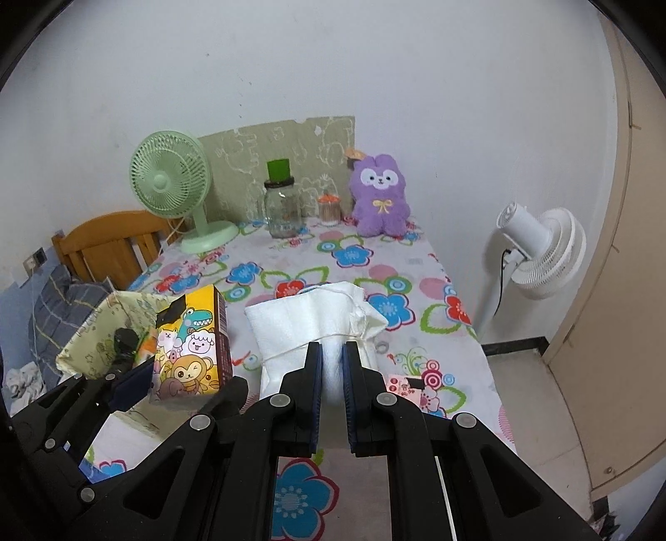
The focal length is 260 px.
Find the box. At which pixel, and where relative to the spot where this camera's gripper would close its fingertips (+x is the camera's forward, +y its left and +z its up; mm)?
(125, 308), offset (176, 321, 0)

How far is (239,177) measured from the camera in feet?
2.182

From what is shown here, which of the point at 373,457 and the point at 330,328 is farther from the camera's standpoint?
the point at 373,457

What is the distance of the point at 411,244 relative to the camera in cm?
55.7

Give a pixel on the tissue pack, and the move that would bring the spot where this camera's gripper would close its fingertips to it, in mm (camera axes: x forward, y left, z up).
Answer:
(192,346), offset (-1, 80, 2)

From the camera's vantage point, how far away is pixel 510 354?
1.093 m

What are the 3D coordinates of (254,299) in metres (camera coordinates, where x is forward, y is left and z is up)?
(0.427, 0.130, -0.024)

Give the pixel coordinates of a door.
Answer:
(616, 291)

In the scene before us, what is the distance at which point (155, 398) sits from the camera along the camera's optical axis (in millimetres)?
110

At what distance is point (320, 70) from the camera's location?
48.5cm

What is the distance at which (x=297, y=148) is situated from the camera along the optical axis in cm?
61.8

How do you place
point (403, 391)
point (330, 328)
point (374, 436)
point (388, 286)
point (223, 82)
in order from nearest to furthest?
point (374, 436), point (330, 328), point (403, 391), point (388, 286), point (223, 82)

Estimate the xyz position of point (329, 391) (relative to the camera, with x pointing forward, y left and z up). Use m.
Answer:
(0.111, 0.001, -0.049)

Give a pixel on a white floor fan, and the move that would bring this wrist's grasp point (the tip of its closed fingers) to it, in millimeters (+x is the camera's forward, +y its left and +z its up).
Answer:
(537, 246), offset (393, -559, 142)

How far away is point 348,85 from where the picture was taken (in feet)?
1.666

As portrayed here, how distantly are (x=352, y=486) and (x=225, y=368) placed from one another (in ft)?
0.561

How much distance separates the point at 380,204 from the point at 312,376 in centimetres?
53.3

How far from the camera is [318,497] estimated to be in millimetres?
176

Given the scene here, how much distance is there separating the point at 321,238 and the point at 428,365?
1.296 ft

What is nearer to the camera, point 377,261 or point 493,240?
point 377,261

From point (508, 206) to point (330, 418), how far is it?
733 millimetres
